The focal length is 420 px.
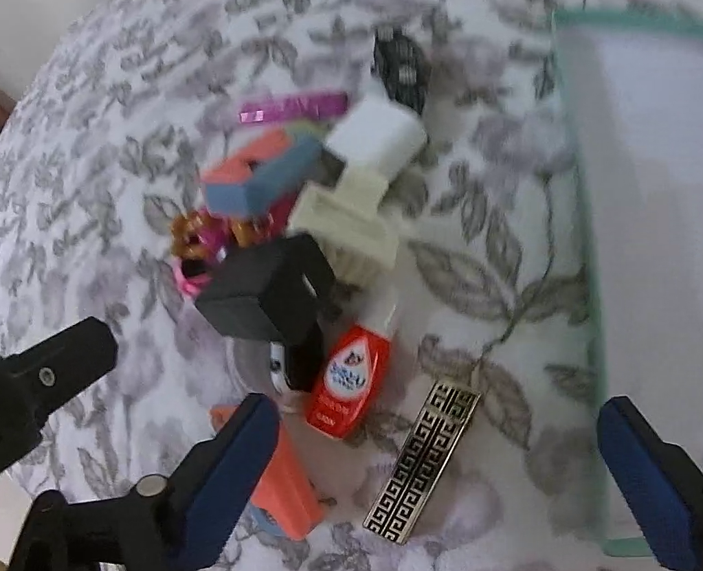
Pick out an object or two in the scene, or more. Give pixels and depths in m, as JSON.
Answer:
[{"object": "red bottle", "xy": [350, 378], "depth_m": 0.184}]

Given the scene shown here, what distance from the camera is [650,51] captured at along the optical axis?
0.192 meters

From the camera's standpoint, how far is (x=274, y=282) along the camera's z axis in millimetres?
160

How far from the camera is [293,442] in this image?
0.203 m

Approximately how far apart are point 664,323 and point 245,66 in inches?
13.27

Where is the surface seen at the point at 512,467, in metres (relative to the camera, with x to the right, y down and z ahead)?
(0.068, 0.082, 0.166)

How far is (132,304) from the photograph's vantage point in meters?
0.267

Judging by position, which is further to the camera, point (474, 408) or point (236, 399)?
point (236, 399)

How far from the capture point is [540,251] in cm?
18.8

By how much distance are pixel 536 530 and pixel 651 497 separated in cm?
10.9

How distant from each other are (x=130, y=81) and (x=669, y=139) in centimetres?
48.1

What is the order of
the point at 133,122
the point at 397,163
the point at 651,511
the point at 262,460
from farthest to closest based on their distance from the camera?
the point at 133,122, the point at 397,163, the point at 262,460, the point at 651,511

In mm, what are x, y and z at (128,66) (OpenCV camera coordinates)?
(-268, -241, 388)

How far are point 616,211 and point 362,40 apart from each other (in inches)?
8.29

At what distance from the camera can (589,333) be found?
170mm

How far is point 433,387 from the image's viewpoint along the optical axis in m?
0.175

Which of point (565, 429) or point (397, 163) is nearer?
point (565, 429)

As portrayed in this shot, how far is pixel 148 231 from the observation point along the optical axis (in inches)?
11.06
